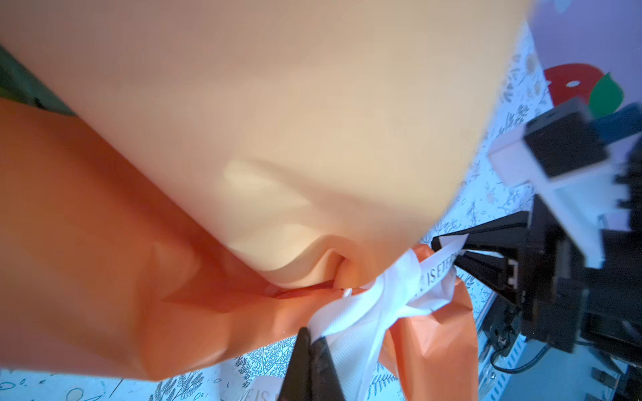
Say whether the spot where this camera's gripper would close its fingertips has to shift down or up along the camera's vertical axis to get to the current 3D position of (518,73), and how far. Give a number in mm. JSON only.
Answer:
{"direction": "up", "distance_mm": 242}

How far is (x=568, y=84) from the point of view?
0.400 m

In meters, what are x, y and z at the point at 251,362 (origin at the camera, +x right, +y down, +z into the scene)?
(-0.049, 0.118, 0.188)

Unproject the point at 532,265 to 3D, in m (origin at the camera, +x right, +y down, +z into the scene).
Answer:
(0.166, 0.038, 0.167)

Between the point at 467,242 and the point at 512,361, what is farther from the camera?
the point at 512,361

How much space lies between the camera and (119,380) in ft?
0.505

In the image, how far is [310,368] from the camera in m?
0.070

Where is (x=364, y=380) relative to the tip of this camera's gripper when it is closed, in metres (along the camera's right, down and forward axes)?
(0.023, 0.014, -0.002)

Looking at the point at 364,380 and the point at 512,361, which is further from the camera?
the point at 512,361

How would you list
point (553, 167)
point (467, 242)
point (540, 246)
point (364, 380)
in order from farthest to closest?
point (467, 242), point (540, 246), point (553, 167), point (364, 380)

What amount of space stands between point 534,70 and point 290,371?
0.521 meters

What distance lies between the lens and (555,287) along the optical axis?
0.140 meters

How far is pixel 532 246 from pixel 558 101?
1.481 ft

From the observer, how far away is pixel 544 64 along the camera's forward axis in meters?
0.403

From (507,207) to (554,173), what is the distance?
24.7cm

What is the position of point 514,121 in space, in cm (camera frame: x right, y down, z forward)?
(30.4, -12.5, 33.5)

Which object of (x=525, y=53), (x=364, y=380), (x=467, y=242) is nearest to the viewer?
(x=364, y=380)

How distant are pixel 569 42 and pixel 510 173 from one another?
43.1 centimetres

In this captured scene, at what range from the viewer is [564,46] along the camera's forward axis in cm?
37.6

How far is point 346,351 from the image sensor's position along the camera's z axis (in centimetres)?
9.0

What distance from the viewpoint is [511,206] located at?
34.1cm

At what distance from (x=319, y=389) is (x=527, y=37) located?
520mm

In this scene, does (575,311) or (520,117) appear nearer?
(575,311)

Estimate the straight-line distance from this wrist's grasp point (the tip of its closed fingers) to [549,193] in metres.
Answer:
0.173

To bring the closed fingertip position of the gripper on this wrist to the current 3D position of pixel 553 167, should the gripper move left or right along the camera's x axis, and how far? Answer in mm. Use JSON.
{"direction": "right", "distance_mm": 150}

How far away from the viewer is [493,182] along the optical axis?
320 millimetres

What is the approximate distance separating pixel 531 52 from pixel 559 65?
0.105 meters
